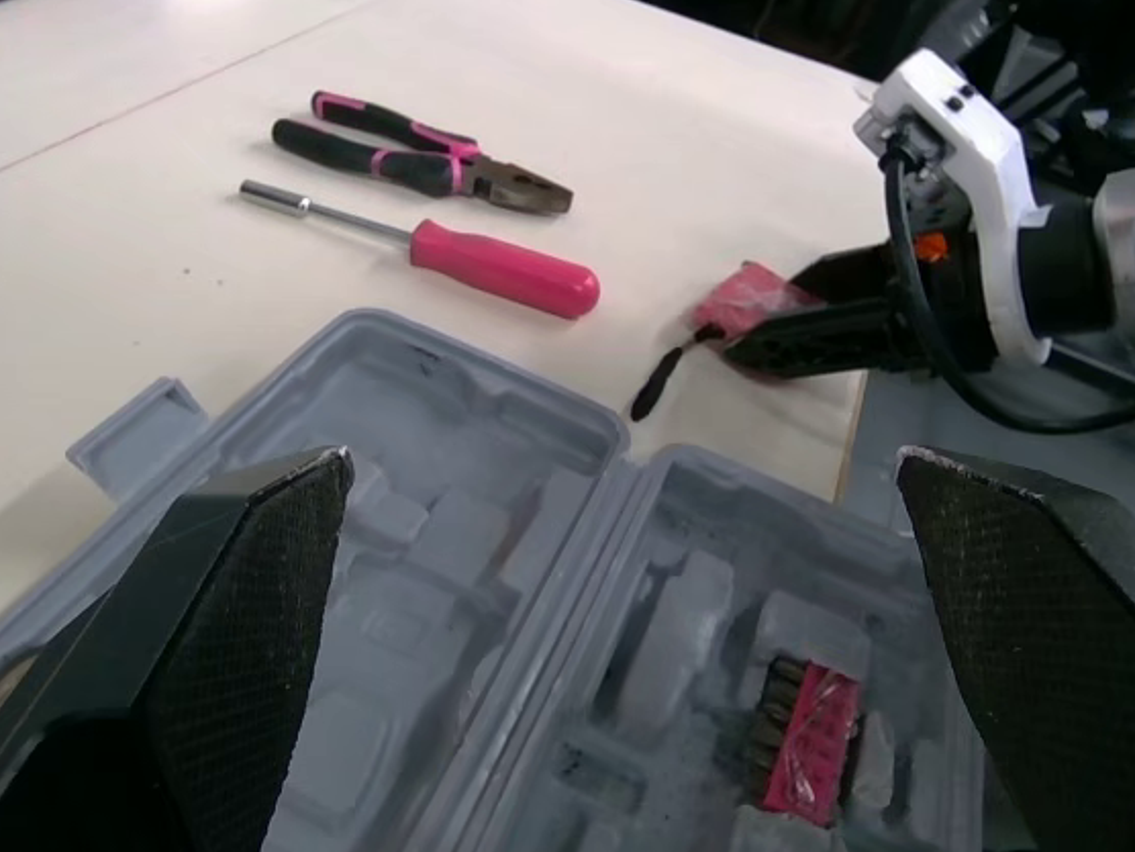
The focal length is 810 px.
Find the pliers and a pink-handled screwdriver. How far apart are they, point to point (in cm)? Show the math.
Pliers: pixel (450, 166), depth ≈ 40.8 cm
Pink-handled screwdriver: pixel (562, 289), depth ≈ 35.7 cm
Gap in the image plane ≈ 8.9 cm
Depth gap = 40.8 - 35.7 = 5.1 cm
Straight-line distance = sqrt(gap in the image plane^2 + depth gap^2) = sqrt(8.9^2 + 5.1^2) = 10.3 cm
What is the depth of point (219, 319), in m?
0.319
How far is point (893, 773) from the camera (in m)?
0.225
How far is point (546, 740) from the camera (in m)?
0.211
